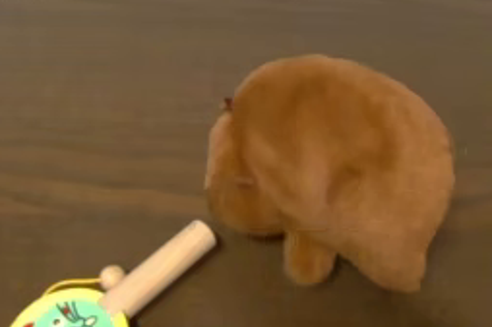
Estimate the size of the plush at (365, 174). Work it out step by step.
Real size ≈ 10.6 cm
Edges: (207, 160), (452, 182)
Size in the image = √((452 - 207)² + (182 - 160)²) = 246 px
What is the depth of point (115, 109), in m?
0.38
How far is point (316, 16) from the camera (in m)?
0.48
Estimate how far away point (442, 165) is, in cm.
24.3
